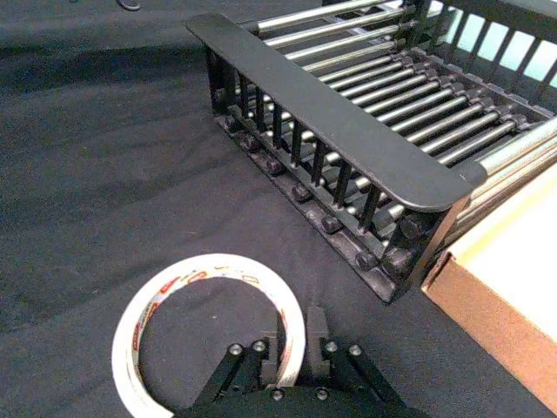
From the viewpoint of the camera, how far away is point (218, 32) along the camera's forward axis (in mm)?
225

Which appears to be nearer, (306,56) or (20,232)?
(20,232)

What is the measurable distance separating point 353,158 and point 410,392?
114mm

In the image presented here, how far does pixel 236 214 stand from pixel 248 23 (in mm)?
146

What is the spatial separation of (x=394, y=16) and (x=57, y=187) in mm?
339

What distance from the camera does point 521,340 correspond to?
154 mm

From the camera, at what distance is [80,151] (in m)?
0.28

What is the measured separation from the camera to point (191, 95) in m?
0.34

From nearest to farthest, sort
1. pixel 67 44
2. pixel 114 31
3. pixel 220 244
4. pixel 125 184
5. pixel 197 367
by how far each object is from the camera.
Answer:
pixel 197 367 → pixel 220 244 → pixel 125 184 → pixel 67 44 → pixel 114 31

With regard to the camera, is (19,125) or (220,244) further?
(19,125)

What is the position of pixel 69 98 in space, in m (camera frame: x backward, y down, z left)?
(-0.328, -0.112, 0.205)

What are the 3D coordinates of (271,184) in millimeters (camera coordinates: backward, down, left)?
(-256, -22, 7)

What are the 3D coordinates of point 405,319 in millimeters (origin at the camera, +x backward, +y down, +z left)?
(-187, 58, -68)

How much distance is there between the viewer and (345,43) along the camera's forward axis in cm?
32.0

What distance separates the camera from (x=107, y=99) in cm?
32.9

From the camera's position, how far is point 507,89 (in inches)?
12.16

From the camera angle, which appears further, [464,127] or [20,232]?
[464,127]

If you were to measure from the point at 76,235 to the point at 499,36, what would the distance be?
1.539 feet

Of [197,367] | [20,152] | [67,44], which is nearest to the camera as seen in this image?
[197,367]

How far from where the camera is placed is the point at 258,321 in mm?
184

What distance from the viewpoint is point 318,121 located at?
15.6 centimetres

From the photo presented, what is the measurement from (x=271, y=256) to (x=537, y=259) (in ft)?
0.55

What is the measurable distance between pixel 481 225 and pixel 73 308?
0.736 feet
